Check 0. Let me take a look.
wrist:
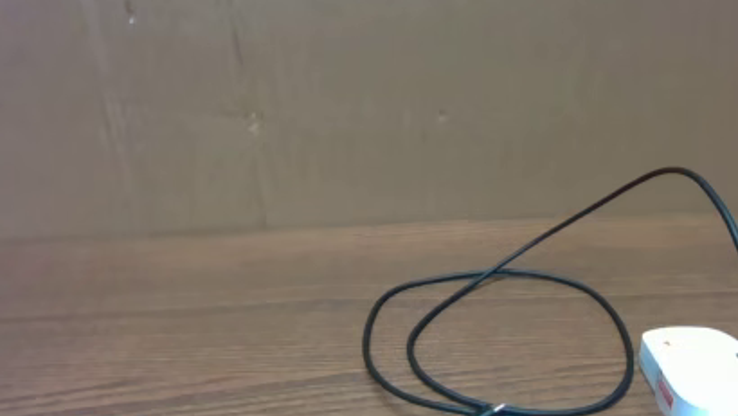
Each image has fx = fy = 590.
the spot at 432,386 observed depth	37.6 cm
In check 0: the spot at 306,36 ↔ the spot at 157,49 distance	14.8 cm
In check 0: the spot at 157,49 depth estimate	60.5 cm
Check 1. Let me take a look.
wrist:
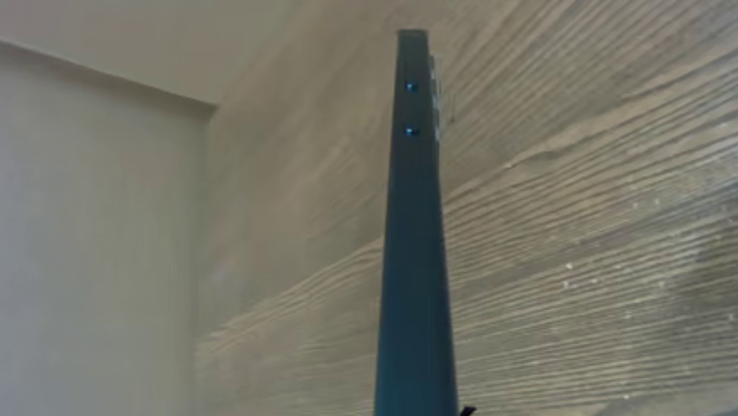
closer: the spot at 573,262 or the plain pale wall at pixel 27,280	the spot at 573,262
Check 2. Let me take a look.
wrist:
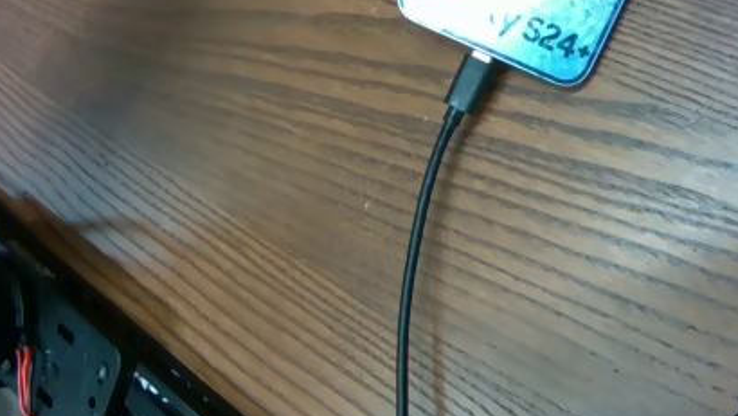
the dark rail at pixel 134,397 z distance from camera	30.1 cm
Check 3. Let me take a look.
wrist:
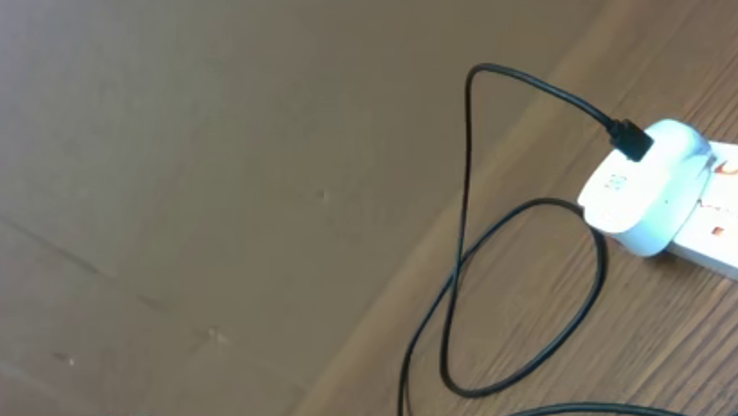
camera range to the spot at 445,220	62.1 cm
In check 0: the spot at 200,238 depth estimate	64.9 cm
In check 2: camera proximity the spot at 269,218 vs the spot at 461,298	the spot at 461,298
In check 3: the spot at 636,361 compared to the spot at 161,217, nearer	the spot at 636,361
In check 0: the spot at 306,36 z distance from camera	58.5 cm
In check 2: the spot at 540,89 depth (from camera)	21.7 cm
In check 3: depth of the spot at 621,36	53.2 cm
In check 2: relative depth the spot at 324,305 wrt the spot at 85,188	-9.9 cm
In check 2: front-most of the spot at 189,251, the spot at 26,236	the spot at 189,251
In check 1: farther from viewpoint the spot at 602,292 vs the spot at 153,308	the spot at 153,308
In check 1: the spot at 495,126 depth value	41.0 cm
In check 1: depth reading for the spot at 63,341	86.3 cm
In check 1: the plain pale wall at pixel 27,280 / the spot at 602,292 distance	82.2 cm
